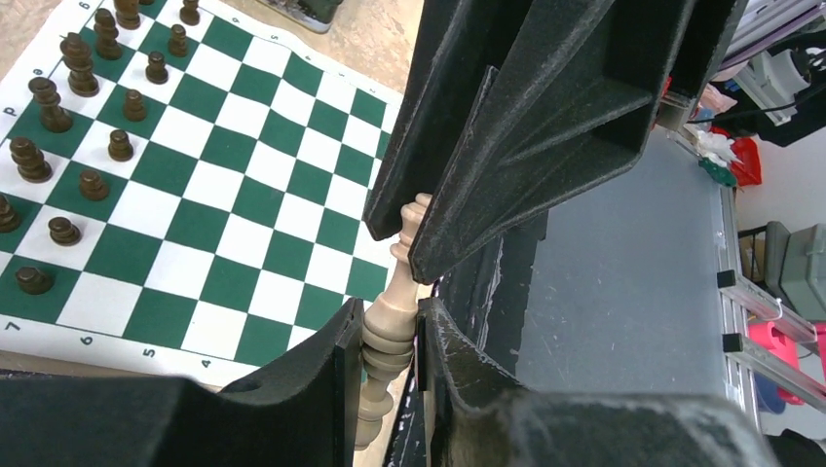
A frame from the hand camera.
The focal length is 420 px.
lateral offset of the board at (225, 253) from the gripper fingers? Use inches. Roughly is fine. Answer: 6 left
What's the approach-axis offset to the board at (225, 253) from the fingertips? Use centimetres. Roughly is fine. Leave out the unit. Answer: 13
